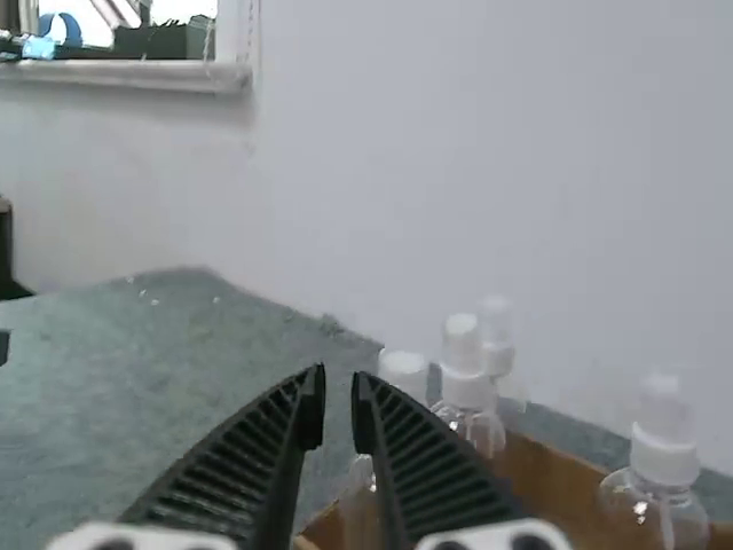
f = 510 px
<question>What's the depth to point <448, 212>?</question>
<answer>0.461 metres</answer>
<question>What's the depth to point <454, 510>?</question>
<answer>0.087 metres</answer>
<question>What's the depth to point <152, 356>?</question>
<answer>0.471 metres</answer>
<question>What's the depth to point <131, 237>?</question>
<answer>0.790 metres</answer>
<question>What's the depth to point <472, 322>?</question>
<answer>0.234 metres</answer>
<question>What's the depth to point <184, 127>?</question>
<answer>0.664 metres</answer>
